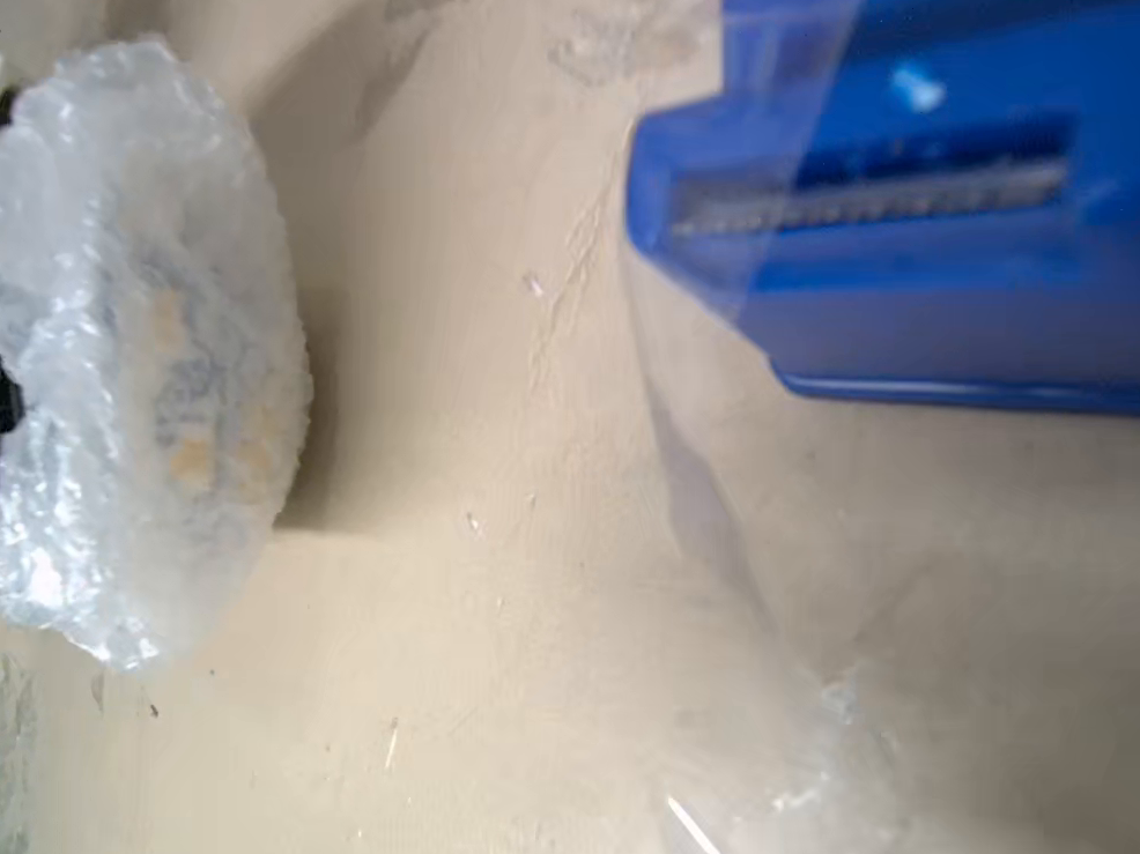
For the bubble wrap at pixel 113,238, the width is 0.063 meters.
